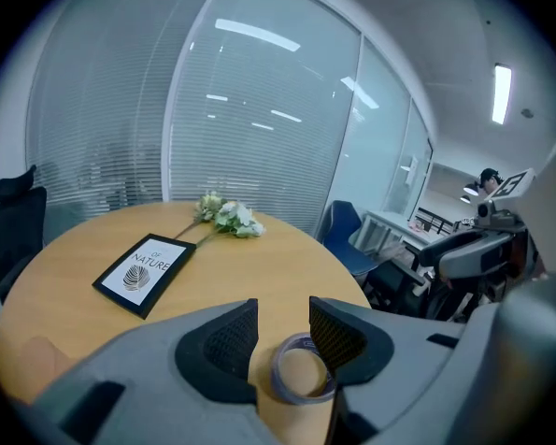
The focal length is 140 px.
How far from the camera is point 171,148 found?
1.767 feet

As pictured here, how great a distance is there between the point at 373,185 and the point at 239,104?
1389mm

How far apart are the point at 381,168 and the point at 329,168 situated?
0.771 metres

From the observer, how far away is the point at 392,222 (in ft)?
3.808

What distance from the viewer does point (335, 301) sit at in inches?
3.18

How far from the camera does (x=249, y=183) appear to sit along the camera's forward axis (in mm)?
787

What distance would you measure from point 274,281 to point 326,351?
23.8 cm

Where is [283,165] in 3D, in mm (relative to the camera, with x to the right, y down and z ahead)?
(34, -350, 827)

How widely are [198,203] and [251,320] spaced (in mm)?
560

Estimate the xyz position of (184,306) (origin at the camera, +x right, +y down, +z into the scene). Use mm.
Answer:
(-159, 140, 190)

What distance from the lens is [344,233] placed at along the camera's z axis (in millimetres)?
1176

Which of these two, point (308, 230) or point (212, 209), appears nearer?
point (212, 209)

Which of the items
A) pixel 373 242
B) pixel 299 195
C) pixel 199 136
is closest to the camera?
pixel 199 136

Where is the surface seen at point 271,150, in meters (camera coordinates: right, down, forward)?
(-0.037, -0.410, 0.761)

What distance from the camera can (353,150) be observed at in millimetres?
991

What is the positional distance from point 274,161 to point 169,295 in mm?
792

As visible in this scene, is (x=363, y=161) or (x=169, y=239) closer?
(x=169, y=239)

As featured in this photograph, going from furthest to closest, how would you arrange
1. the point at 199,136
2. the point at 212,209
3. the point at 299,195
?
the point at 299,195 > the point at 199,136 > the point at 212,209

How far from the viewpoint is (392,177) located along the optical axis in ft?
4.583

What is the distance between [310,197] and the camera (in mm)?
1022

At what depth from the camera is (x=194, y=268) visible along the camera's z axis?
0.273 m

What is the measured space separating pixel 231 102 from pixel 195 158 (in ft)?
1.089

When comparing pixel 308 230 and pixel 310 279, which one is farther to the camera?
pixel 308 230
